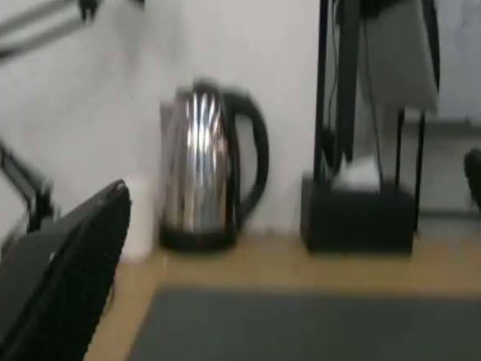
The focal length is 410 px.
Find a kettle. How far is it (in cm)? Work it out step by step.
Position in the image: (204, 211)
Edge pixels: (162, 164), (268, 170)
Apparent size = √((268 - 162)² + (170 - 164)²) = 106 px
Real size ≈ 20.4 cm
Distance = focal length · real size / apparent size = 410 · 20.4 / 106 = 78.9 cm
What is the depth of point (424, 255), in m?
0.79
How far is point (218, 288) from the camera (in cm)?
62.6
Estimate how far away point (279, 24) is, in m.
0.83
